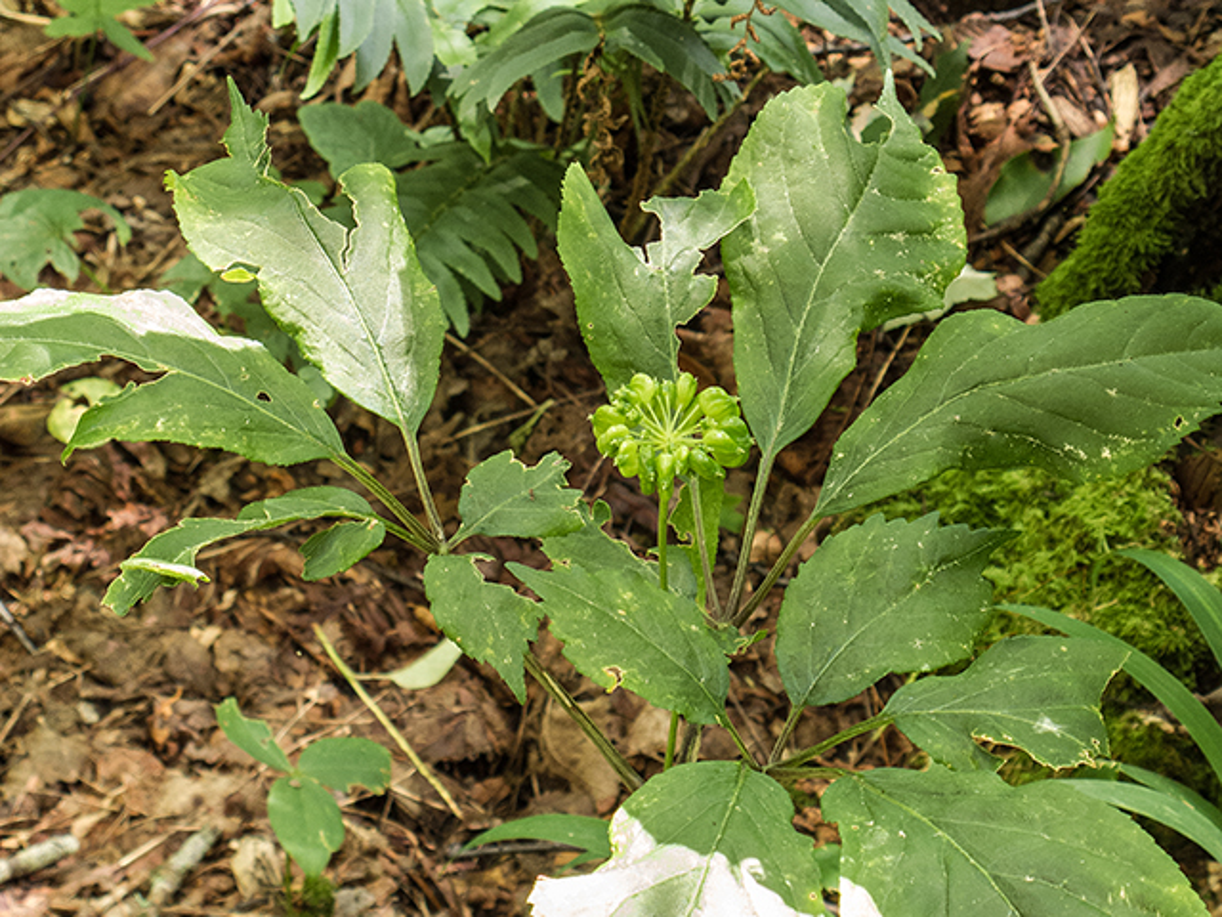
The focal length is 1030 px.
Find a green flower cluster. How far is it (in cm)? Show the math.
Pixel: (671, 430)
Edge pixels: (594, 426), (749, 436)
Size in the image = √((749 - 594)² + (436 - 426)²) = 155 px
Physical size ≈ 4.8 cm
Distance from the camera = focal length · physical size / size in the image = 1030 · 4.8 / 155 = 31.9 cm
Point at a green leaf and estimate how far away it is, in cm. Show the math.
Pixel: (829, 249)
Edge pixels: (768, 459), (890, 81)
Size in the image = √((890 - 768)² + (459 - 81)²) = 397 px
Physical size ≈ 13.1 cm
Distance from the camera = focal length · physical size / size in the image = 1030 · 13.1 / 397 = 34.0 cm
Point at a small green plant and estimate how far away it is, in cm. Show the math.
Pixel: (308, 786)
Edge pixels: (228, 700), (342, 843)
Size in the image = √((342 - 228)² + (843 - 700)²) = 183 px
Physical size ≈ 8.4 cm
Distance from the camera = focal length · physical size / size in the image = 1030 · 8.4 / 183 = 47.3 cm
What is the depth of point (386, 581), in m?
0.597
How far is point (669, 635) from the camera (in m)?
0.310
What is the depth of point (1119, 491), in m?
0.470
